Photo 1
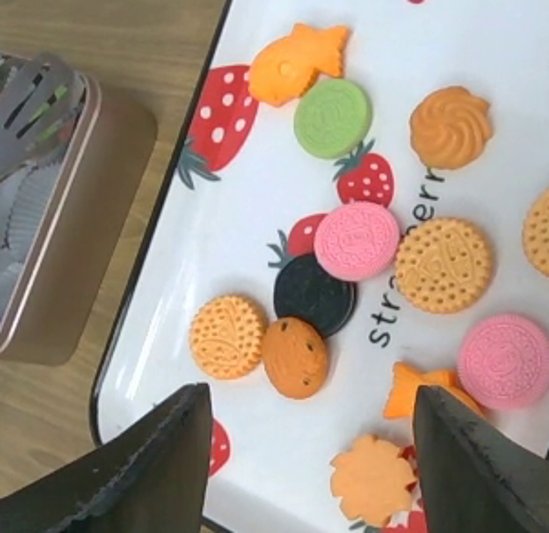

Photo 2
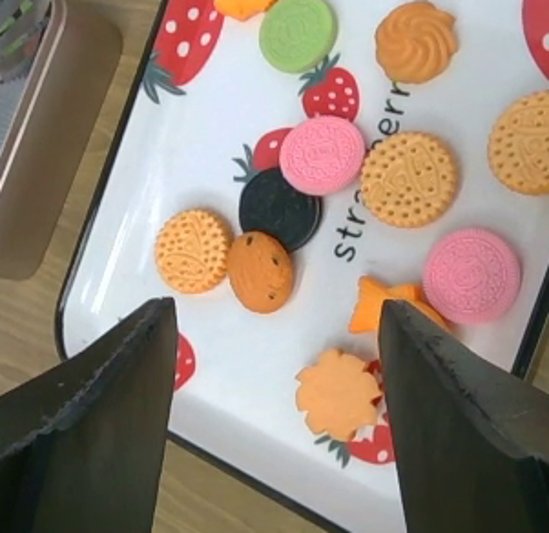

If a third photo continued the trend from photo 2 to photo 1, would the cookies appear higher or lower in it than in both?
lower
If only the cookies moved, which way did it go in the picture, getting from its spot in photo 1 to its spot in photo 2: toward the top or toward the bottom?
toward the top
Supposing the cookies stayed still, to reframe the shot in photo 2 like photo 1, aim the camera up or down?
up
